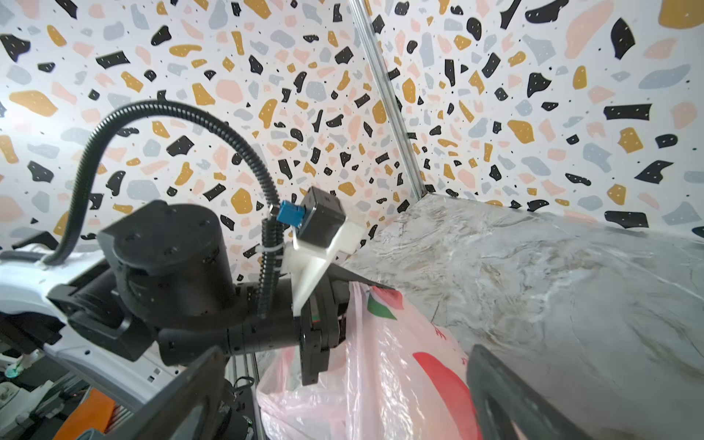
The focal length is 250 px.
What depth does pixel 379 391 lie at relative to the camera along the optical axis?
0.179m

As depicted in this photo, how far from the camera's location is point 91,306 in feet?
0.626

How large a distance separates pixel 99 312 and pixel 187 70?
1.905ft

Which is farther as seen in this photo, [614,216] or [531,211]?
[531,211]

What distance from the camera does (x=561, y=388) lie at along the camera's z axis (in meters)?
0.322

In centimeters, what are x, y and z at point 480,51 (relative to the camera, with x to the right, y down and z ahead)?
(28.2, -32.7, 51.5)

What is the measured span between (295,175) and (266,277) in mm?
579

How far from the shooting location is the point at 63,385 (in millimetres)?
910

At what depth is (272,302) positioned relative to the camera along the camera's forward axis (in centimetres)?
20.1

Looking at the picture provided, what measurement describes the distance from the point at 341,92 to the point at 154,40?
0.454 m

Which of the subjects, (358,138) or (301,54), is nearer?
(301,54)

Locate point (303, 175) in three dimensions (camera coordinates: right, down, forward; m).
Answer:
(-0.129, -0.120, 0.740)

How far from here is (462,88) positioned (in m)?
0.590

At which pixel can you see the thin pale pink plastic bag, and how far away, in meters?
(381, 381), 0.182 meters

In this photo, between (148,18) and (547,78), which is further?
(148,18)

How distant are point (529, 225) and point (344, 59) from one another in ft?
2.083

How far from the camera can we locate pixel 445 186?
81.4 centimetres

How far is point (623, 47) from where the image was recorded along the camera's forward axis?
0.359 m
